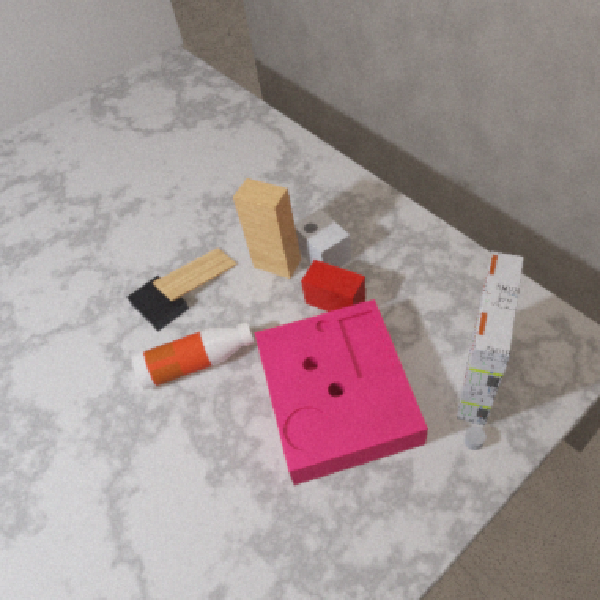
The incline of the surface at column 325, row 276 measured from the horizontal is 0 degrees.
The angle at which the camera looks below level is 54 degrees.
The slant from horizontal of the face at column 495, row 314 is 0 degrees.
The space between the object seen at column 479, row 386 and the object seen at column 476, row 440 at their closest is 10 millimeters.
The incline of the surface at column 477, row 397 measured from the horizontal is 90 degrees.
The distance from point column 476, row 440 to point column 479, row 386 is 83 millimeters.
